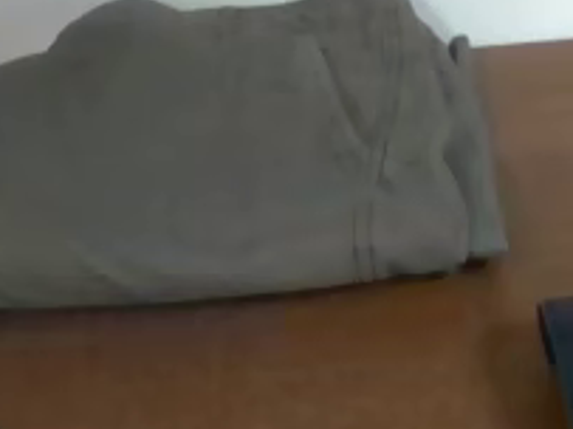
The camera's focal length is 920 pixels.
What is the depth value of pixel (379, 323)?
~39.1 centimeters
Figure out whether pixel (9, 105) or pixel (549, 309) is nearer the camera.
Pixel (549, 309)
Depth estimate for pixel (156, 252), please.
~42.4 centimeters
